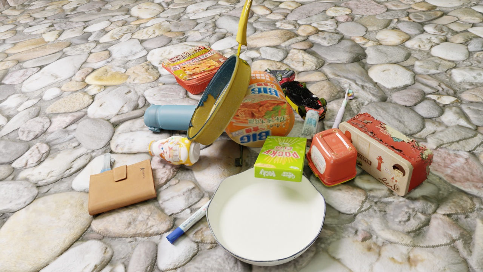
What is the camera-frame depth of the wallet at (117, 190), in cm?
71.4
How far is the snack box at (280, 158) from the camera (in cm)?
67.6
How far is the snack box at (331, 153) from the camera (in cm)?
67.0
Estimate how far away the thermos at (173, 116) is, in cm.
85.0
